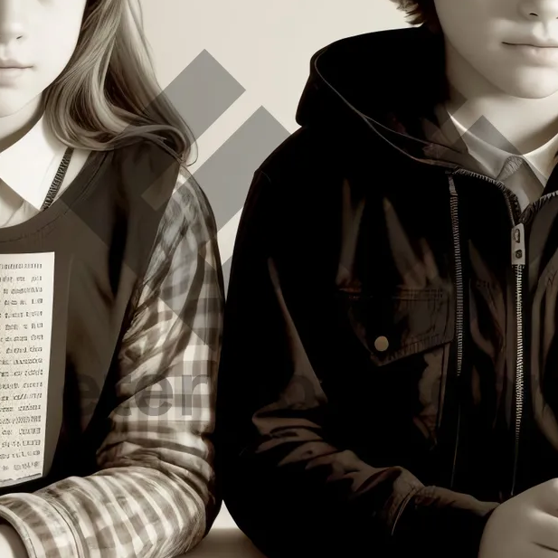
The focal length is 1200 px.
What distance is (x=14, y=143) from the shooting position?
107 cm

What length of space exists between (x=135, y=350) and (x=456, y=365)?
291 millimetres

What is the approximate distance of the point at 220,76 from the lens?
1352 mm

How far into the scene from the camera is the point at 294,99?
1.37 m

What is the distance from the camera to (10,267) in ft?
3.41

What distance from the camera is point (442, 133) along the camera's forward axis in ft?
3.40

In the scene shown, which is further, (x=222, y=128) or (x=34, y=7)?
(x=222, y=128)

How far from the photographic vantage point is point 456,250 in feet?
3.38

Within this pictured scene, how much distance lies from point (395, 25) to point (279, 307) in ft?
1.53

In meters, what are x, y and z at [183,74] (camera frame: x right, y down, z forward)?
(-0.11, -0.23, 1.35)

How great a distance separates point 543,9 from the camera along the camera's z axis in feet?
3.04

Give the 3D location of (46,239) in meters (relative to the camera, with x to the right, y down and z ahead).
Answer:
(-0.20, -0.04, 1.05)

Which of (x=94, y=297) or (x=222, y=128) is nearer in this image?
(x=94, y=297)

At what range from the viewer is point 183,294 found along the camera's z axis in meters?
1.10

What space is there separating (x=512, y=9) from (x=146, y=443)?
0.50 metres

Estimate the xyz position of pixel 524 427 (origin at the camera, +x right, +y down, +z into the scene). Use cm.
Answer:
(21, 13, 104)

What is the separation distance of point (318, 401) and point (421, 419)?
0.09 metres

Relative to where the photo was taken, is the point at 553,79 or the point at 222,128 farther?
the point at 222,128

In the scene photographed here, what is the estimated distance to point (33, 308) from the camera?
105cm

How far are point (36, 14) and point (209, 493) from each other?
0.45 meters

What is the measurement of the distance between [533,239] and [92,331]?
1.30 ft
